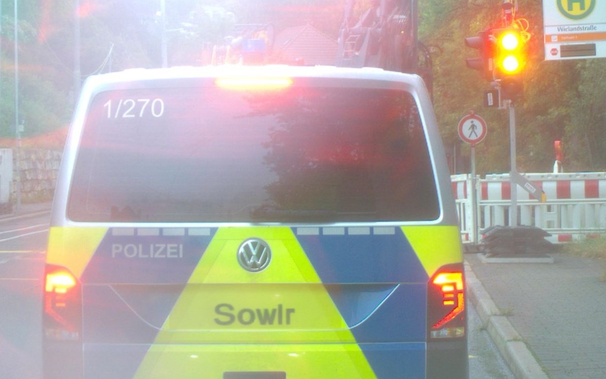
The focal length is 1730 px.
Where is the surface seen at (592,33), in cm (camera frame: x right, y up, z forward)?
(319, 171, 1916)

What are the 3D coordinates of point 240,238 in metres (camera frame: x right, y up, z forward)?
(-0.25, -0.20, 6.99)

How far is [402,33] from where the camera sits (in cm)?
5682

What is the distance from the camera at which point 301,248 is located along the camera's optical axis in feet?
22.9

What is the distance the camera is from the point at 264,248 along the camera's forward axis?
6965 millimetres

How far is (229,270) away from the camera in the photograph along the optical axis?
7013 mm

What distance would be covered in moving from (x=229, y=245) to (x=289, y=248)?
0.24 meters

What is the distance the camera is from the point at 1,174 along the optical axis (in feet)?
160

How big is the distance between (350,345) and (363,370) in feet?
0.38

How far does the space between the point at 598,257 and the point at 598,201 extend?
110 cm

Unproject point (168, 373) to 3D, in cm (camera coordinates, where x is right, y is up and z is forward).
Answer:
(-55, -74, 701)

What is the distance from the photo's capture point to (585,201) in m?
24.1

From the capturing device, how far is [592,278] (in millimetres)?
19617

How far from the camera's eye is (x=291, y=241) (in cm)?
697

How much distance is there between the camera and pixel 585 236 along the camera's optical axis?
23999 mm
